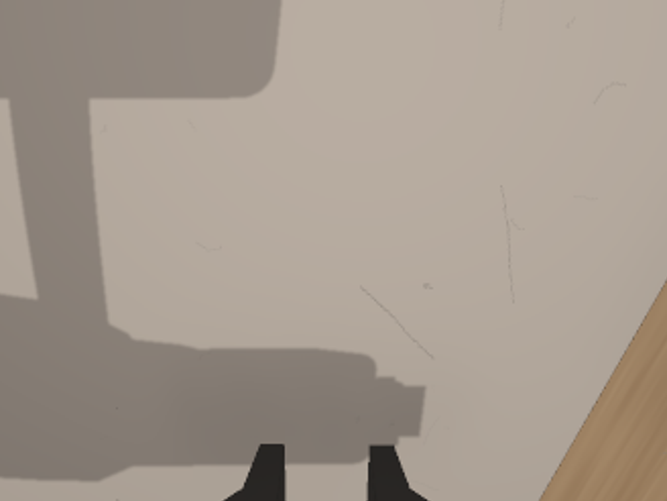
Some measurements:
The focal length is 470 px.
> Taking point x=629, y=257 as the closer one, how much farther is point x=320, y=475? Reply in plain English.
1.1 in behind.
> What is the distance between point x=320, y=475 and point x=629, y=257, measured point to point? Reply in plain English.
Approximately 4.1 in.
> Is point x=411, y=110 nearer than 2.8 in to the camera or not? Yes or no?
No.
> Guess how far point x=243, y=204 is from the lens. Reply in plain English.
4.2 in or so.
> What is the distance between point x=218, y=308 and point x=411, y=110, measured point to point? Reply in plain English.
Close to 2.6 in.
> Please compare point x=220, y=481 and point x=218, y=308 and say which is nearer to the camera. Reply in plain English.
Going with point x=218, y=308.
